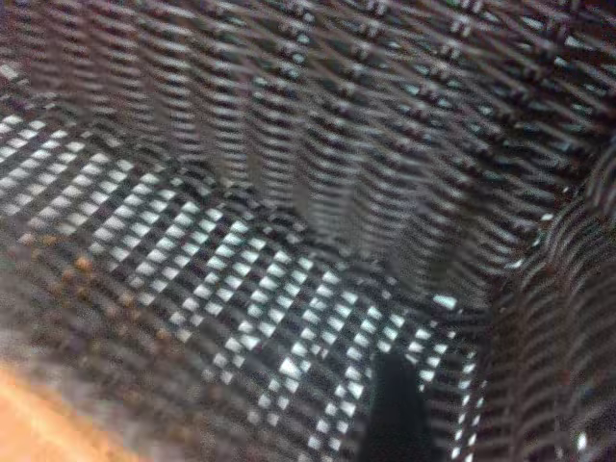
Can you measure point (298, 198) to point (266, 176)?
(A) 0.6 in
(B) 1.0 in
A

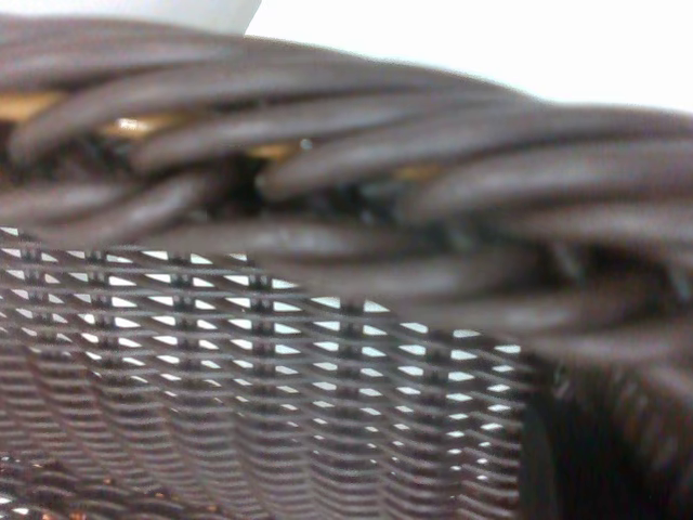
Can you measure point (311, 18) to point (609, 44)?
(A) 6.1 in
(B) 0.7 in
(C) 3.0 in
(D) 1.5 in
A

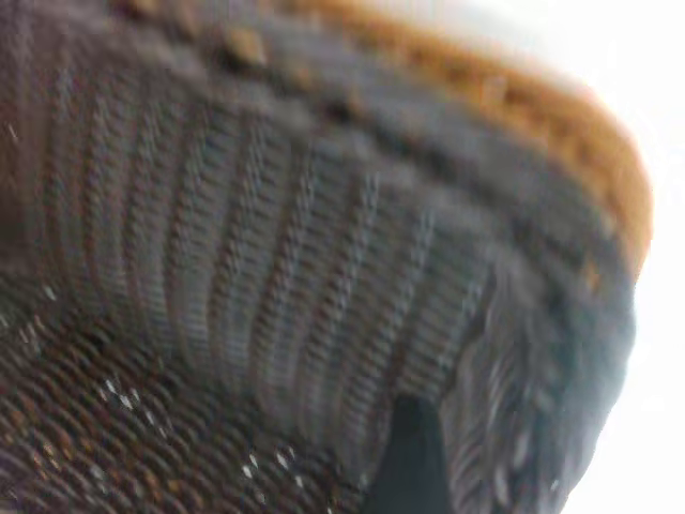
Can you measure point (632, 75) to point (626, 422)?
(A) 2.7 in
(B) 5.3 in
B

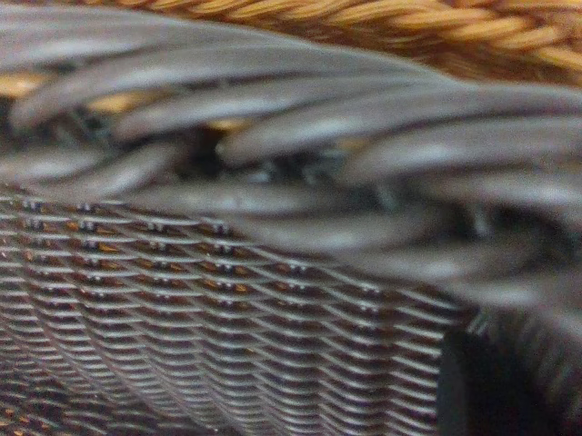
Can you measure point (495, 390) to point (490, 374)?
0.2 in

